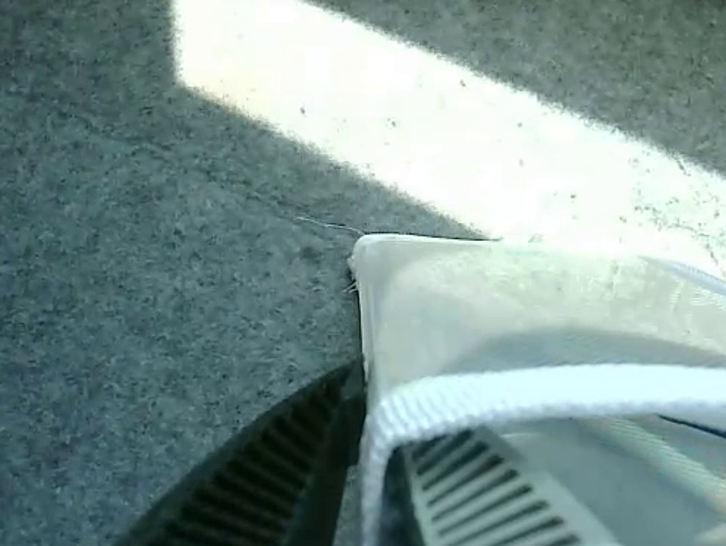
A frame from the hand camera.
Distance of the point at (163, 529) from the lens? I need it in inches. 3.4 inches or so.
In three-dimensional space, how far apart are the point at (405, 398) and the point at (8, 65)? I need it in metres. About 0.292 metres.
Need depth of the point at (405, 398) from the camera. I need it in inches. Depth: 4.0 inches.
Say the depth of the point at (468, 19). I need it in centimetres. 32.2 centimetres.
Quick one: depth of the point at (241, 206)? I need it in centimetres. Around 29.7 centimetres.
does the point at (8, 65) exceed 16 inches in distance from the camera no
